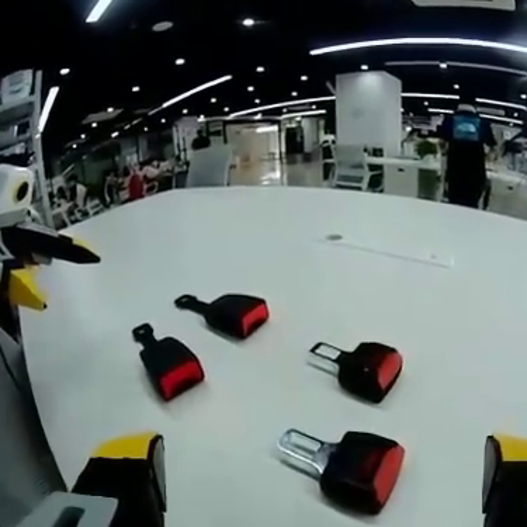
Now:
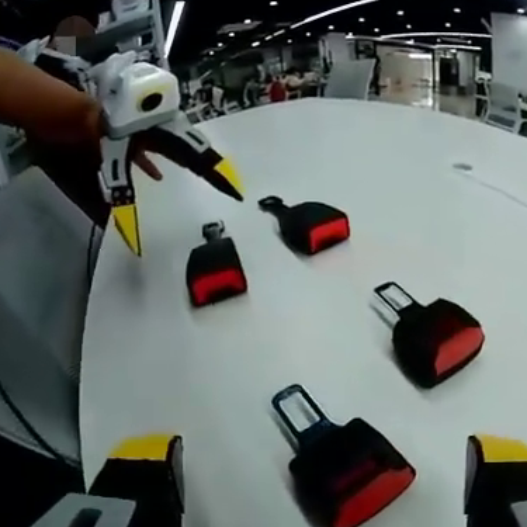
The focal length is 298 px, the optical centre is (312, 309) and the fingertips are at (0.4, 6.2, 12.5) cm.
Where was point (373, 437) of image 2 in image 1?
[368, 437]
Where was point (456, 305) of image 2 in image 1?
[374, 343]
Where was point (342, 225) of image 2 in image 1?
[262, 309]
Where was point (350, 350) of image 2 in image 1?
[310, 397]
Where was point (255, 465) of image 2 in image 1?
[286, 497]
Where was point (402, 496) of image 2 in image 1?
[400, 471]
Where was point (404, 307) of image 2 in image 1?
[337, 356]
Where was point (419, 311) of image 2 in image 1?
[350, 356]
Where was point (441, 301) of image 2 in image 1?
[363, 344]
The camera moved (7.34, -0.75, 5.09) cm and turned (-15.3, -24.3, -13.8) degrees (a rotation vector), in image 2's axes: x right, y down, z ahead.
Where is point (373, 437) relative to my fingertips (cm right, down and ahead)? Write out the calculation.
Match in image 1: (368, 437)
Lens distortion: significant, but it mostly cancels in the depth
With the camera's turn undone = (368, 437) rotated by (15.3, 24.3, 13.8) degrees = (479, 389)
Disparity in x = 479 - 373 = 106 px
Pixels from centre = 479 - 312 = 167 px
Depth = (focal length * move right - pixels from centre * move ahead) / disparity = (298 * 7.34 - 167 * 5.09) / 106 = (2187.32 - 850.03) / 106 = 1337.29 / 106 = 12.6 cm
Right of the camera ≈ 2.8 cm
Down from the camera ≈ 5.9 cm
From the fingertips = (right, down, depth) - fingertips = (2.8, 5.9, 12.6) - (0.4, 6.2, 12.5) = (2.4, -0.3, 0.1) cm
If I closed now, would that point be between the fingertips? maybe
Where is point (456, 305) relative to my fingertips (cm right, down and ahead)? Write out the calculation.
Match in image 1: (374, 343)
Lens distortion: too large to triangulate
Depth by eye ≈ 18.5 cm
Right of the camera ≈ 9.7 cm
Down from the camera ≈ -0.3 cm
From the fingertips = (right, down, depth) - fingertips = (9.7, -0.3, 18.5) - (0.4, 6.2, 12.5) = (9.3, -6.5, 6.0) cm
If I closed now, would that point be between the fingertips? no
